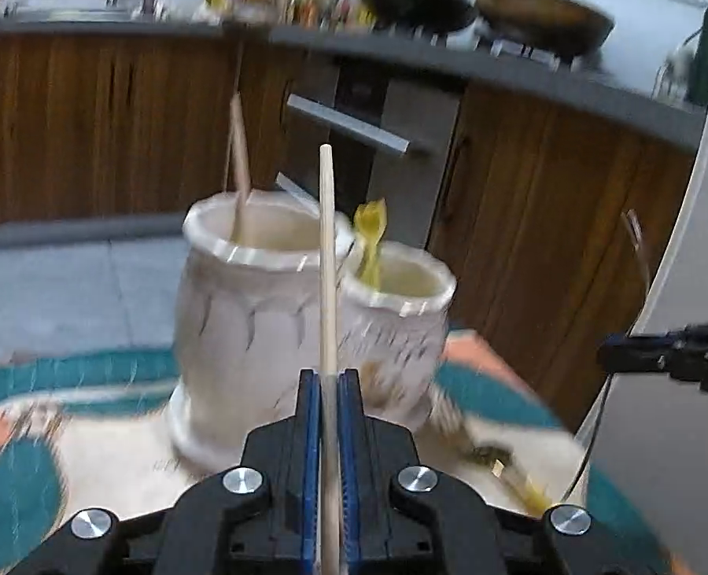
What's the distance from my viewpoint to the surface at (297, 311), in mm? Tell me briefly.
The distance between the lens and the surface at (297, 311) is 222 mm.
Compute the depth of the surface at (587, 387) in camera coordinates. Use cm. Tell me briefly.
Along the camera's viewing axis, the surface at (587, 387) is 58.5 cm out.
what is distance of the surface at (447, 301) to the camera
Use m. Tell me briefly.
The surface at (447, 301) has a depth from the camera of 0.281 m.
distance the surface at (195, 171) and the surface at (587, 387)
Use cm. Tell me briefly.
The distance from the surface at (195, 171) to the surface at (587, 387) is 144.8 cm.
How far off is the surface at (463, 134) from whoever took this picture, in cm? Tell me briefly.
The surface at (463, 134) appears at a camera distance of 72.9 cm.
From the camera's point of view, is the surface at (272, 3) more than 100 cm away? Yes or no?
Yes.
